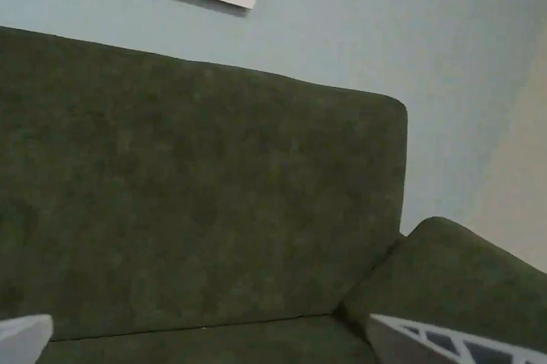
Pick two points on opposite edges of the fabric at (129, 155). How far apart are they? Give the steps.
True size ≈ 43.7 cm
Edges: (121, 333), (134, 52)
Apparent size = √((134 - 121)² + (333 - 52)²) = 281 px
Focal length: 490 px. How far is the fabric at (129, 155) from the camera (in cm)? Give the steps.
Distance from the camera = focal length × true size / apparent size = 490 × 43.7 / 281 = 76.2 cm
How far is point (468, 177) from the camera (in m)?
1.795
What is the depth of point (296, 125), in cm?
86.5
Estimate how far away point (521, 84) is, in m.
1.691
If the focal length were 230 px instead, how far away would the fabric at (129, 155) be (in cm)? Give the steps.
Distance from the camera = focal length × true size / apparent size = 230 × 43.7 / 281 = 35.8 cm
